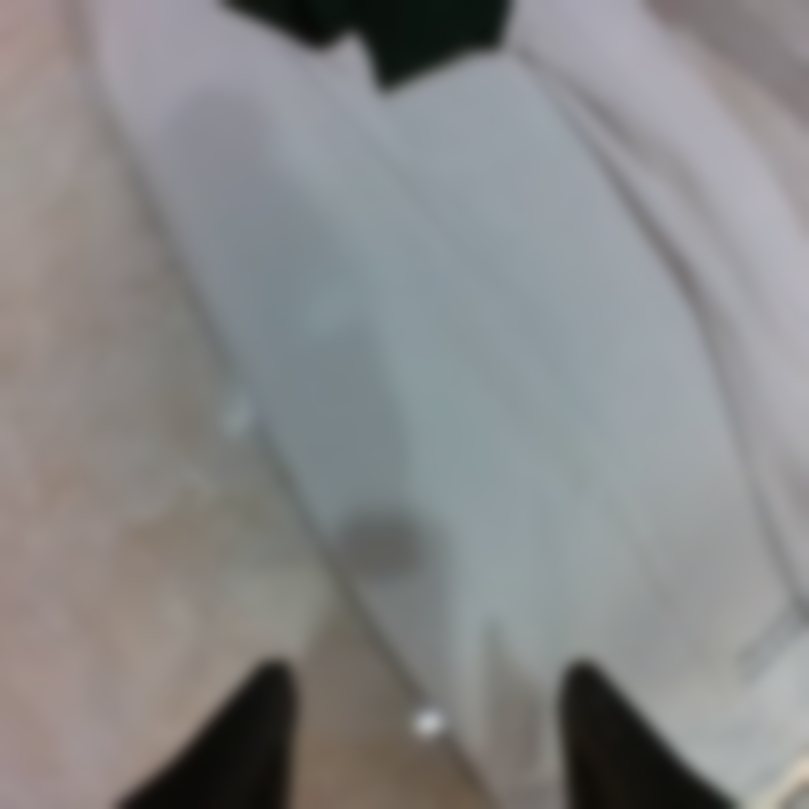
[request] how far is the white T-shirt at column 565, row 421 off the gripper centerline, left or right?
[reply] Right by 5.1 cm.
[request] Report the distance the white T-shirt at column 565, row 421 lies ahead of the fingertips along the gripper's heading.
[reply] 12.2 cm.
